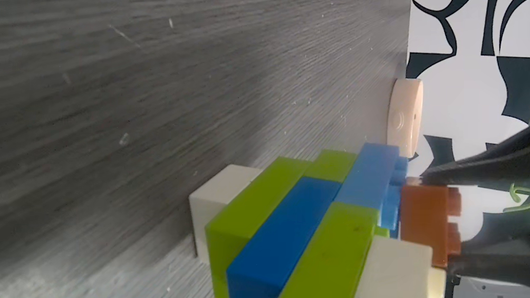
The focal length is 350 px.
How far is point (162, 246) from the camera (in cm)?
13.4
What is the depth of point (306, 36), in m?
0.23
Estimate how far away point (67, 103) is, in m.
0.09
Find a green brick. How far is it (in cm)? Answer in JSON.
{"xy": [230, 230], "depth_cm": 12.1}
